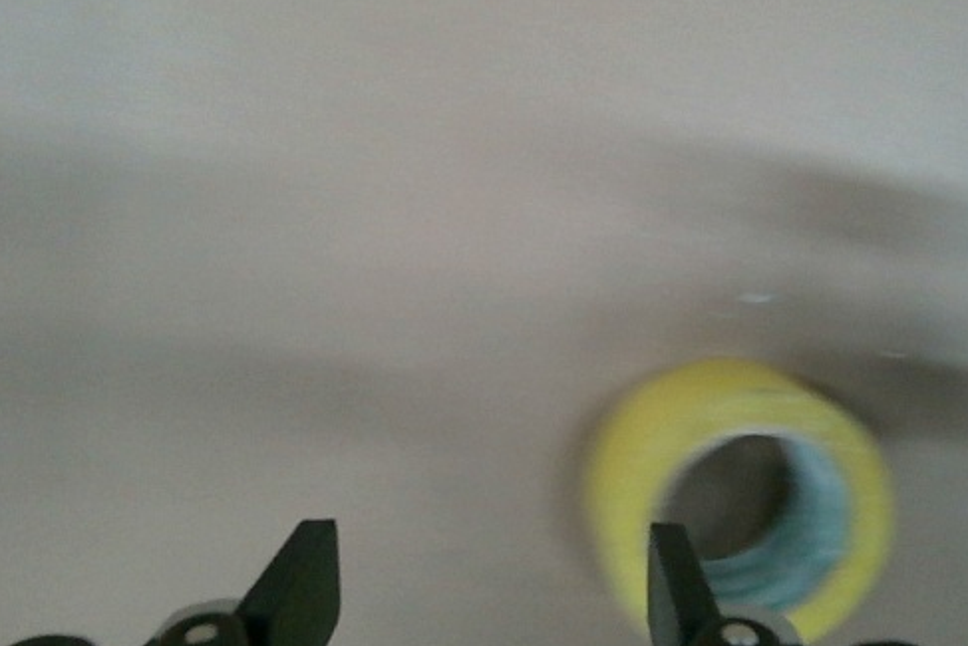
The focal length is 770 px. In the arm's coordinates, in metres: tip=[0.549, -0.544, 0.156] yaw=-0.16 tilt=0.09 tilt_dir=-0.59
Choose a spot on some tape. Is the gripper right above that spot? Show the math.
Tape: pixel (740, 495)
Going straight down, the gripper lands at: (482, 396)
Error right in the picture ≈ 0.108 m
Error up in the picture ≈ -0.045 m
Picture right, in the arm's axes = (cos(yaw), sin(yaw)) = (cos(-0.16), sin(-0.16)) = (0.987, -0.159)
Picture up, in the arm's axes = (-sin(yaw), cos(yaw)) = (0.159, 0.987)
Move = error right × picture right + error up × picture up = 0.108 × (0.987, -0.159) + (-0.045) × (0.159, 0.987) = (0.099, -0.062) m
Target = tip + move = (0.549, -0.544) + (0.099, -0.062) = (0.648, -0.606) m
Distance to move = √(0.099² + (-0.062)²) = 0.117 m
Lined up (within 0.02 m)? 0.117 ≥ 0.02, so no
